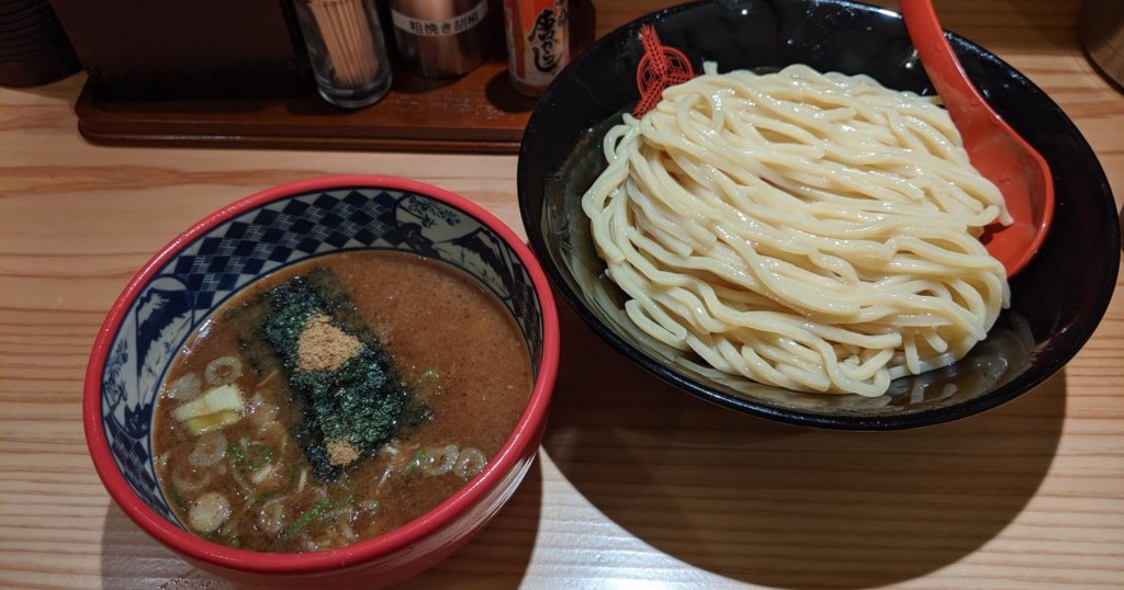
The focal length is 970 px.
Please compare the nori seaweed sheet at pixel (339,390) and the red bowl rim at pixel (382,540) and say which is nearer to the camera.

red bowl rim

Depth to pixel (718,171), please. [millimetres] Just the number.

402

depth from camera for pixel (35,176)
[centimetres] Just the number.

49.0

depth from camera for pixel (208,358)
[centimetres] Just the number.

35.9

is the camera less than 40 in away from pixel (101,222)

Yep.

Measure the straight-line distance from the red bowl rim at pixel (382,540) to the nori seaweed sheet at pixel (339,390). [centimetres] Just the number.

8.2

